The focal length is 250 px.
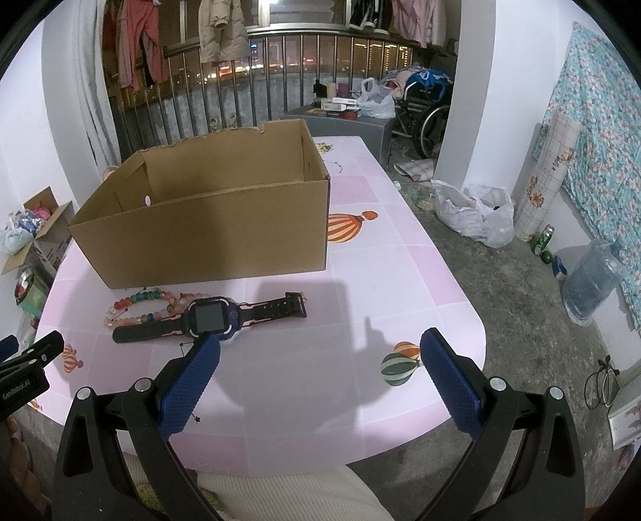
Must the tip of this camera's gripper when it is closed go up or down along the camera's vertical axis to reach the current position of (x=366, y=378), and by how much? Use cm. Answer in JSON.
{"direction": "down", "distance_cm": 6.1}

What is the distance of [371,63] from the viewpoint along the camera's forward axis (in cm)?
168.4

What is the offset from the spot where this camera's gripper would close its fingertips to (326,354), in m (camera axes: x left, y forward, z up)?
(-0.007, 0.082, -0.043)

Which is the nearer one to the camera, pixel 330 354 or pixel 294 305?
pixel 330 354

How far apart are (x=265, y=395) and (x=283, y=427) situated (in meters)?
0.032

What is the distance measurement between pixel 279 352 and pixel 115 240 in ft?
0.701

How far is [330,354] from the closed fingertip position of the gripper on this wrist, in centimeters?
9.3

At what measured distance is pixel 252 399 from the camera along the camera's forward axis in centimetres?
18.0

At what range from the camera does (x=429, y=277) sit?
0.895 ft

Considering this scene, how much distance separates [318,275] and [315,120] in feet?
3.568

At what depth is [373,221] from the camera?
341 millimetres

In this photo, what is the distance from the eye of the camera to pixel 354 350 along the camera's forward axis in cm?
21.3

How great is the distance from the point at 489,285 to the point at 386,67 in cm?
214.4

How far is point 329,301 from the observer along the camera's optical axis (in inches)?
9.82

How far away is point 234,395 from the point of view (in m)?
0.182

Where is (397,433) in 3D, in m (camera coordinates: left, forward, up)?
(-0.066, 0.161, -0.137)

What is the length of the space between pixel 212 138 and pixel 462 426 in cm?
44.3

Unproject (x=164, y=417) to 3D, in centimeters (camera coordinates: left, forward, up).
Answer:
(4.9, 5.6, -4.8)

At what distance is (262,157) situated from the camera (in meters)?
0.383

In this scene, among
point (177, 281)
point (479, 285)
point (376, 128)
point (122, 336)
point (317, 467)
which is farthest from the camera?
point (376, 128)

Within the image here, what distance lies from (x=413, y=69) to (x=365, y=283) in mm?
1807

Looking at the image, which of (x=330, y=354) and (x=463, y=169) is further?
(x=463, y=169)

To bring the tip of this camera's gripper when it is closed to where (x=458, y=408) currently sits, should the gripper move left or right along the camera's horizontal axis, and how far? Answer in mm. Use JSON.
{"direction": "right", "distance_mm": 49}

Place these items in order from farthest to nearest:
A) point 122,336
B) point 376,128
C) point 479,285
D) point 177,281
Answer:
point 376,128
point 479,285
point 177,281
point 122,336

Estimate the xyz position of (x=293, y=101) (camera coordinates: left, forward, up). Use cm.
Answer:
(22.2, 192.1, 152.1)

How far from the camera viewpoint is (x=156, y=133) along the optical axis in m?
1.805

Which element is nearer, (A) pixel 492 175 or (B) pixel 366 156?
(B) pixel 366 156
